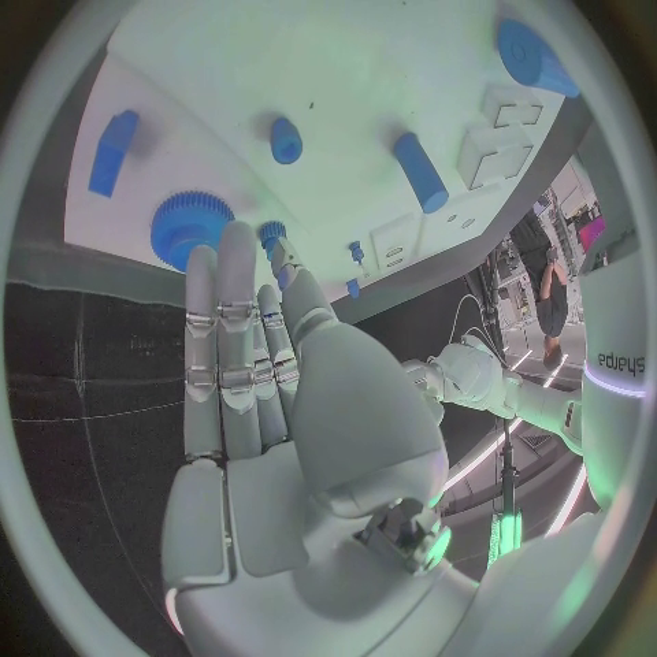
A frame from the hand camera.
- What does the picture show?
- A robotic hand reaches towards blue parts, including gears, on a white surface, with another robot arm and a person in the background.
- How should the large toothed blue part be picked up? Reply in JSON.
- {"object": "large blue gear", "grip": "hold opposite sides of the rim with the fingertips", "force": "gentle but firm", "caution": "avoid knocking the smaller parts nearby"}
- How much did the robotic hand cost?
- The photo can't show what the hand cost.
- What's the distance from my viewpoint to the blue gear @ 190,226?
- ~9.1 cm
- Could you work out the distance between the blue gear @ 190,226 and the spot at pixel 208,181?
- ~2.5 cm
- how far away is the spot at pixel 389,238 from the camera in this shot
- ~20.0 cm
